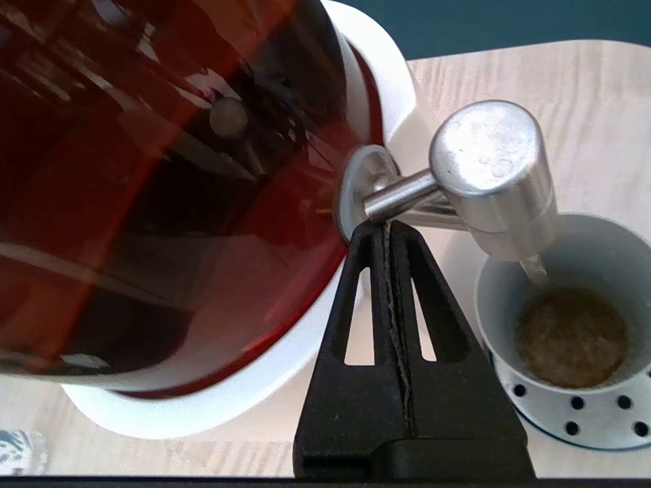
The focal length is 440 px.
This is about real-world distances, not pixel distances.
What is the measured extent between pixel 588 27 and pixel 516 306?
0.70m

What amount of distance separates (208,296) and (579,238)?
16.8 centimetres

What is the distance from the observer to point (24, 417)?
0.60 metres

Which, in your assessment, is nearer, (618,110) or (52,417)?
(618,110)

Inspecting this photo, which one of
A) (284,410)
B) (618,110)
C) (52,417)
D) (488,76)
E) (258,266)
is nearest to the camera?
(258,266)

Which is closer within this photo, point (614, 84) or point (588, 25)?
point (614, 84)

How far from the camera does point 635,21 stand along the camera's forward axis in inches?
26.78

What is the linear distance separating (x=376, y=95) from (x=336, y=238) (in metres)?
0.06

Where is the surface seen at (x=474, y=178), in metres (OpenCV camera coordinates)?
(0.032, -0.014, 0.093)

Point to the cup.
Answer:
(574, 301)

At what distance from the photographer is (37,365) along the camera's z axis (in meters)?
0.13

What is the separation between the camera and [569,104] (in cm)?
37.4

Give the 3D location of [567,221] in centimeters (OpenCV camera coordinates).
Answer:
(10.8, -1.0, 19.3)

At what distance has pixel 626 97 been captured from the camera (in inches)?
13.74

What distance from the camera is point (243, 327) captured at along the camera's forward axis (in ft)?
0.46

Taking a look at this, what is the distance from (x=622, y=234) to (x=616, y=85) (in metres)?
0.25

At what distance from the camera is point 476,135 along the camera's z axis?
9.5 centimetres

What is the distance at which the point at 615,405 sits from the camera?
241mm

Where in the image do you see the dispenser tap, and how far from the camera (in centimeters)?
(493, 169), 9.1 centimeters
